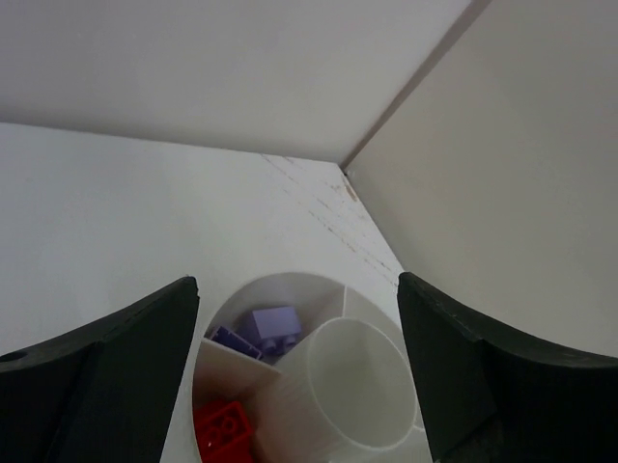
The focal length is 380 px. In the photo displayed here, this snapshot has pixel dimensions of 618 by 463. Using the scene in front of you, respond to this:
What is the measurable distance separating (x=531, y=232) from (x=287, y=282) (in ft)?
0.939

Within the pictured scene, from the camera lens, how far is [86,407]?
7.7 cm

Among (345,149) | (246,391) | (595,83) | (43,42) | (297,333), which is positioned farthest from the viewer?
(345,149)

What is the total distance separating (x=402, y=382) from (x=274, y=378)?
64mm

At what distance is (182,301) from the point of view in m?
0.133

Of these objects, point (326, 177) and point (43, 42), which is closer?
point (43, 42)

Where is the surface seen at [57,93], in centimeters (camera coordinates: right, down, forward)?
(-20.9, -11.7, 31.1)

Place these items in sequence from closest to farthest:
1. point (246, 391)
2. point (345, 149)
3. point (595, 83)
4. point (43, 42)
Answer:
point (246, 391) < point (43, 42) < point (595, 83) < point (345, 149)

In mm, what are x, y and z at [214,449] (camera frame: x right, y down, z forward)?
(-43, 95, 167)

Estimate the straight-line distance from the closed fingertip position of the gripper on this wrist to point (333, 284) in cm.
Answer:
9.4

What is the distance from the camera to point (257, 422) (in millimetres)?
186

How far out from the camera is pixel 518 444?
2.65 inches

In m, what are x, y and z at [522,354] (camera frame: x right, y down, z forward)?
(0.039, 0.022, 0.069)

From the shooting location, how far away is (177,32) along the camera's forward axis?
314mm

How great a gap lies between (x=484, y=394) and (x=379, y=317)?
0.173m

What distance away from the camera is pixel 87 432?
0.077 m

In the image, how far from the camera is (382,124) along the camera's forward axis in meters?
0.520

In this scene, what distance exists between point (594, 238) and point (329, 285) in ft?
0.888

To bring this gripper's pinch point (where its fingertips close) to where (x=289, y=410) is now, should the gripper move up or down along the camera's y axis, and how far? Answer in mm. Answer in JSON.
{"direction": "down", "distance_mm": 58}

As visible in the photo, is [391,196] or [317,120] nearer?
[317,120]

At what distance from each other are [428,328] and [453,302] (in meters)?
0.011

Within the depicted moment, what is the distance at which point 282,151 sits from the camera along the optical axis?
49.0 cm

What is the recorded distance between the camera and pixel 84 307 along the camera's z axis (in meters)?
0.245

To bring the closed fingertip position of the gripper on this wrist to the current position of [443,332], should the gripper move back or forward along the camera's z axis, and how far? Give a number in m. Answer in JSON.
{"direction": "back", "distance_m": 0.051}

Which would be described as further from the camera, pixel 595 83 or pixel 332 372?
pixel 595 83

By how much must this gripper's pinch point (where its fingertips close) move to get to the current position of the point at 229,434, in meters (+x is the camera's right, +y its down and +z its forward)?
(-0.032, 0.072, 0.024)

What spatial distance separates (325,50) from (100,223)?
27.3cm
